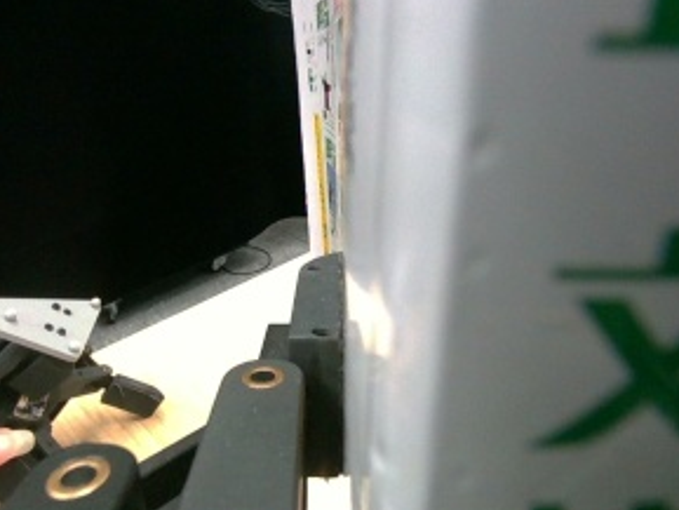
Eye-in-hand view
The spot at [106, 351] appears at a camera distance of 47 cm.
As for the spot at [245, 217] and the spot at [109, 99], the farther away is the spot at [245, 217].
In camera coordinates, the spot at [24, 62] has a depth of 109 cm.
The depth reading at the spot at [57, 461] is 7 cm.
